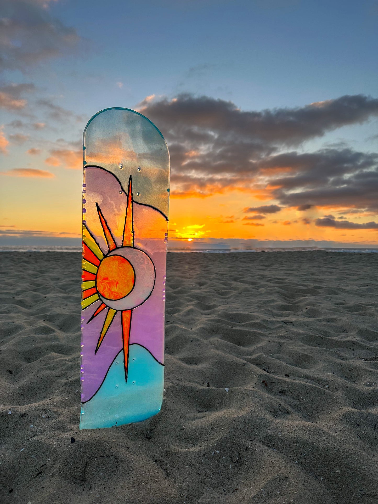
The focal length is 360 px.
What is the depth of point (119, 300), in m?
0.88
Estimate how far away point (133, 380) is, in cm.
91.0
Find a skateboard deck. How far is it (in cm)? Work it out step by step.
Position in the image: (123, 269)
Opposite edges: (120, 423), (125, 110)
Size in the image = √((125 - 120)² + (423 - 110)²) = 313 px
Real size ≈ 76.0 cm
Depth = focal length · real size / size in the image = 360 · 76.0 / 313 = 87.4 cm
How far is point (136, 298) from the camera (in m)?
0.90
